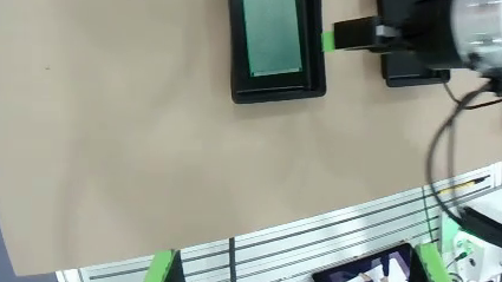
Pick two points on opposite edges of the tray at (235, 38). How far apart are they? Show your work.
True size ≈ 13.1 cm
Edges: (230, 33), (322, 28)
Apparent size = √((322 - 230)² + (33 - 28)²) = 92 px
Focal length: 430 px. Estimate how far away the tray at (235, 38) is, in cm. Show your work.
Distance = focal length · true size / apparent size = 430 · 13.1 / 92 = 61.2 cm
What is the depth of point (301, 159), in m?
0.636
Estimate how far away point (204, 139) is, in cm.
57.4
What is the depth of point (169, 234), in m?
0.567
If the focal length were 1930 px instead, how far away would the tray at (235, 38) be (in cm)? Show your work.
Distance = focal length · true size / apparent size = 1930 · 13.1 / 92 = 274.8 cm
